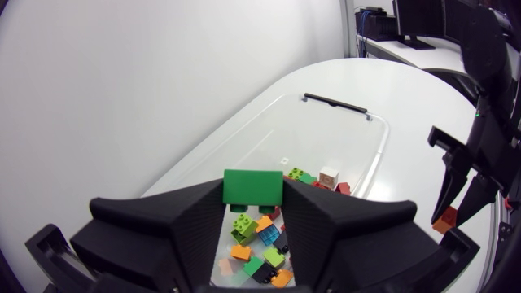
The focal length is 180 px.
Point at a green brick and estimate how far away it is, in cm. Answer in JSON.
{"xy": [253, 187], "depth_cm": 9.2}
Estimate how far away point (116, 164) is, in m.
0.384
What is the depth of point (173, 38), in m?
0.409
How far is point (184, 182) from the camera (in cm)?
21.7
